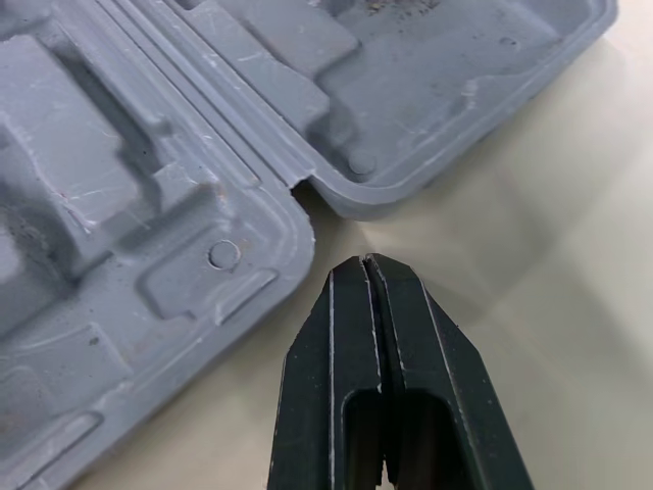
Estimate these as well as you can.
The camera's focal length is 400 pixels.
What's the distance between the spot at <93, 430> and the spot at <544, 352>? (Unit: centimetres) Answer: 10.6 centimetres
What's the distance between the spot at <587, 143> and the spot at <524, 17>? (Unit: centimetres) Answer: 4.8 centimetres
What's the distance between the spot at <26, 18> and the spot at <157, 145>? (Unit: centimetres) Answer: 6.4 centimetres
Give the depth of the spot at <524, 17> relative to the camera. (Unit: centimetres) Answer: 13.3 centimetres
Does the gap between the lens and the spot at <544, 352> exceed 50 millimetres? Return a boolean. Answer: true
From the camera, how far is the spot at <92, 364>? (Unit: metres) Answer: 0.091 metres
